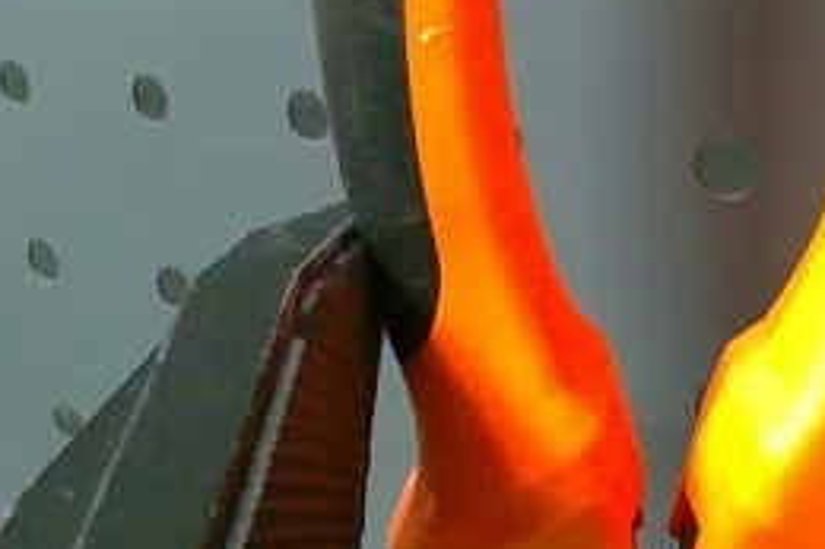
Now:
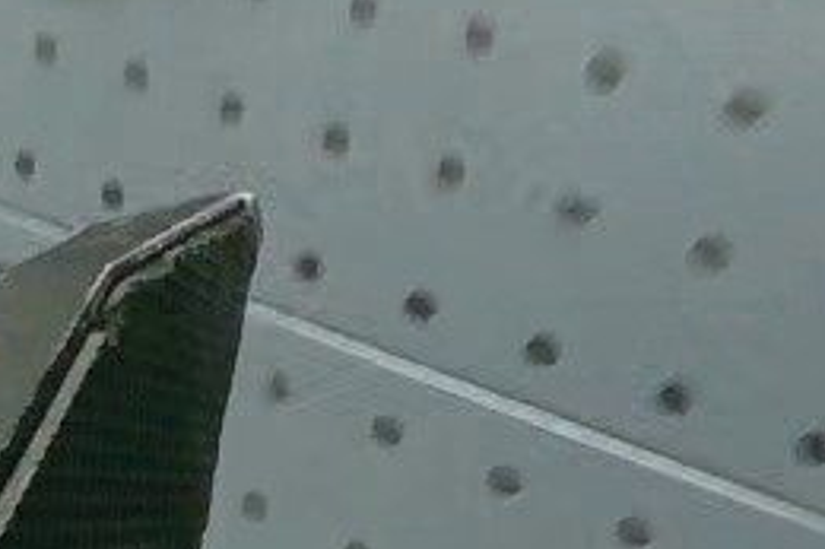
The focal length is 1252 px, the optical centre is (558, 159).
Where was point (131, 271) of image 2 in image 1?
on the gripper
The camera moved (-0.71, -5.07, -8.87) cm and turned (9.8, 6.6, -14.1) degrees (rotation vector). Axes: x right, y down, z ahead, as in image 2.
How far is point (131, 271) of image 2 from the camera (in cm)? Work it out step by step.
In image 1: it moves with the camera, so can't triangulate
Depth by eye ~ 8.0 cm
